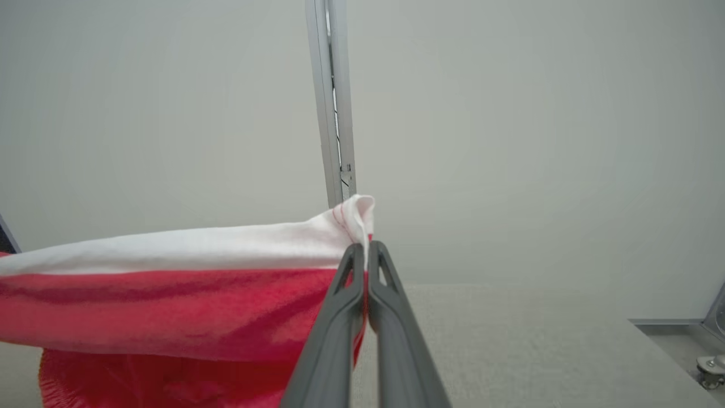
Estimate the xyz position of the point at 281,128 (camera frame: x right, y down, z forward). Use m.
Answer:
(-0.174, -0.215, 0.612)

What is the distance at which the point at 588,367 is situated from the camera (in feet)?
0.943

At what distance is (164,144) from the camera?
0.643 m

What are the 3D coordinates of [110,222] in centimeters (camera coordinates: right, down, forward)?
(-66.9, -1.3, 73.1)

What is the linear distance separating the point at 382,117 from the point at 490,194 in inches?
11.66

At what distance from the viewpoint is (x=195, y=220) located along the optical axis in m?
0.711

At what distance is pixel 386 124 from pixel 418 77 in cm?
10.9

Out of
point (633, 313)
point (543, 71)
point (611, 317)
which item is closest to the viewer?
point (611, 317)

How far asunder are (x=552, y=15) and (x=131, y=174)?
968mm

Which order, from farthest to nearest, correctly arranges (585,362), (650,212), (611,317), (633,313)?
(633,313) > (650,212) > (611,317) > (585,362)

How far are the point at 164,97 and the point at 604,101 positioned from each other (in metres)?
0.916

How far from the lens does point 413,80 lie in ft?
1.837

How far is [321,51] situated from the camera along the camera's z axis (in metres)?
0.551

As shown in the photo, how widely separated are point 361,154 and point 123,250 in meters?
0.544

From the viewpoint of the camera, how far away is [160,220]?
718 millimetres

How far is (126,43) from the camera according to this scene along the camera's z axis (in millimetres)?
565

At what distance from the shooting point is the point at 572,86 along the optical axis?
0.532 metres

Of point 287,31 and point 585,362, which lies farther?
point 287,31

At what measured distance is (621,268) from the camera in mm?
661

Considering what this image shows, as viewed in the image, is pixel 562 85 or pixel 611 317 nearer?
pixel 611 317

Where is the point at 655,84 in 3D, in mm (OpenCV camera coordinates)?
(573, -279, 511)

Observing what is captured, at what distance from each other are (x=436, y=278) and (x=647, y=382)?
1.531ft
